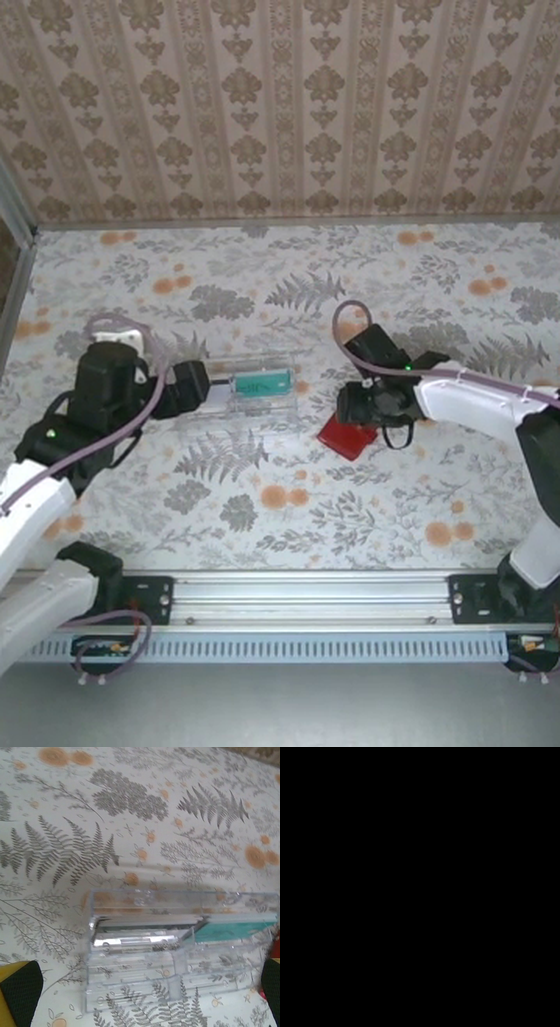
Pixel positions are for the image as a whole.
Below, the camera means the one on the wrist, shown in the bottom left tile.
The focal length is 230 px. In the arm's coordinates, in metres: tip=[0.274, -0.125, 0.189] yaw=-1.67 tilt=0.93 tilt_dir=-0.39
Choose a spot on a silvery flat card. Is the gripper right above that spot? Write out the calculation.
Silvery flat card: at (140, 936)
Where the gripper would land: (93, 983)
Error right in the image ≈ 0.029 m
Error up in the image ≈ 0.038 m
Image right, in the arm's axes = (cos(yaw), sin(yaw)) = (cos(-1.67), sin(-1.67)) = (-0.099, -0.995)
Image up, in the arm's axes = (-sin(yaw), cos(yaw)) = (0.995, -0.099)
Move = error right × image right + error up × image up = 0.029 × (-0.099, -0.995) + 0.038 × (0.995, -0.099) = (0.035, -0.033) m
Target = tip + move = (0.274, -0.125) + (0.035, -0.033) = (0.309, -0.158) m
Length of the move = √(0.035² + (-0.033)²) = 0.048 m
Lined up (within 0.02 m)? 0.048 ≥ 0.02, so no
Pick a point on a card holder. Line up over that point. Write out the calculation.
Card holder: at (178, 961)
Where the gripper would land: (93, 983)
Error right in the image ≈ 0.104 m
Error up in the image ≈ 0.025 m
Image right, in the arm's axes = (cos(yaw), sin(yaw)) = (cos(-1.67), sin(-1.67)) = (-0.099, -0.995)
Image up, in the arm's axes = (-sin(yaw), cos(yaw)) = (0.995, -0.099)
Move = error right × image right + error up × image up = 0.104 × (-0.099, -0.995) + 0.025 × (0.995, -0.099) = (0.015, -0.106) m
Target = tip + move = (0.274, -0.125) + (0.015, -0.106) = (0.289, -0.231) m
Length of the move = √(0.015² + (-0.106)²) = 0.107 m
Lined up before the move (within 0.02 m)? 0.107 ≥ 0.02, so no
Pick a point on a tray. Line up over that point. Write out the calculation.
Tray: at (133, 981)
Where the gripper would land: (93, 983)
Error right in the image ≈ 0.046 m
Error up in the image ≈ 0.003 m
Image right, in the arm's axes = (cos(yaw), sin(yaw)) = (cos(-1.67), sin(-1.67)) = (-0.099, -0.995)
Image up, in the arm's axes = (-sin(yaw), cos(yaw)) = (0.995, -0.099)
Move = error right × image right + error up × image up = 0.046 × (-0.099, -0.995) + 0.003 × (0.995, -0.099) = (-0.002, -0.046) m
Target = tip + move = (0.274, -0.125) + (-0.002, -0.046) = (0.272, -0.171) m
Length of the move = √((-0.002)² + (-0.046)²) = 0.046 m
Lined up before the move (within 0.02 m)? 0.046 ≥ 0.02, so no
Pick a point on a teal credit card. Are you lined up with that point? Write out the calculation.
Teal credit card: at (232, 931)
Where the gripper would land: (93, 983)
Error right in the image ≈ 0.127 m
Error up in the image ≈ 0.048 m
Image right, in the arm's axes = (cos(yaw), sin(yaw)) = (cos(-1.67), sin(-1.67)) = (-0.099, -0.995)
Image up, in the arm's axes = (-sin(yaw), cos(yaw)) = (0.995, -0.099)
Move = error right × image right + error up × image up = 0.127 × (-0.099, -0.995) + 0.048 × (0.995, -0.099) = (0.035, -0.131) m
Target = tip + move = (0.274, -0.125) + (0.035, -0.131) = (0.309, -0.256) m
Length of the move = √(0.035² + (-0.131)²) = 0.136 m
Lined up (within 0.02 m)? 0.136 ≥ 0.02, so no
